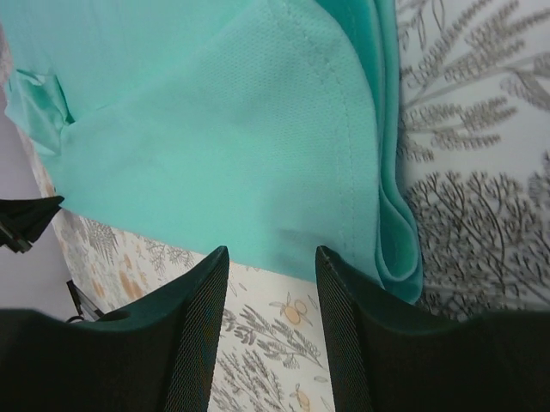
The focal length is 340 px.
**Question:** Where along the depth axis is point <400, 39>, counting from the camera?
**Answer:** Roughly 3.9 in.

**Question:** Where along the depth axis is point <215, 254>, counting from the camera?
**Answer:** Roughly 5.2 in.

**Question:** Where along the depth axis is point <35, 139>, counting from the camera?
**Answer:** Roughly 16.7 in.

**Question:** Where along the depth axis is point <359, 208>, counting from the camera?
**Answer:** Roughly 4.9 in.

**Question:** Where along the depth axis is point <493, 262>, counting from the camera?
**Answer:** Roughly 3.9 in.

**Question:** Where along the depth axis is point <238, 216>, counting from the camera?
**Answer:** Roughly 7.5 in.

